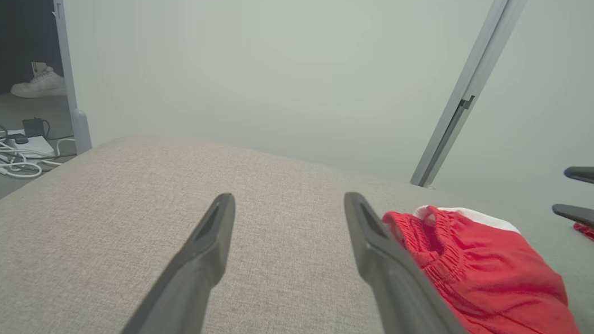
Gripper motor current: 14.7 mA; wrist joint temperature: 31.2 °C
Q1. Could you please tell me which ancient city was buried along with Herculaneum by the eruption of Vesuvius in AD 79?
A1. Pompeii was buried by that eruption along with Herculaneum.

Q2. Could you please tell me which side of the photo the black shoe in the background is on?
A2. The shoe in the background is actually white, and it is on the left side.

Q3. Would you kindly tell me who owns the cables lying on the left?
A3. I'm sorry, but I can't tell from the photo who owns the cables.

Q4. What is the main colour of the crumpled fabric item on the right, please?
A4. The crumpled fabric item is mainly red.

Q5. What's the length of the vector from the surface at (x=532, y=293) to the surface at (x=368, y=135), in cm? No need to be exact.
A5. About 51 centimetres.

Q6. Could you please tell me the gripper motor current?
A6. It is 14.7 mA.

Q7. Depth to the garment located at (x=488, y=281), please. Give it in cm. No need to be exact.
A7. About 21 centimetres.

Q8. Straight-line distance, the surface at (x=335, y=199) to the garment located at (x=488, y=281), in cm? No need to be exact.
A8. About 19 centimetres.

Q9. Is distance camera to the surface at (x=335, y=199) smaller than 70 centimetres? Yes or no?
A9. Yes.

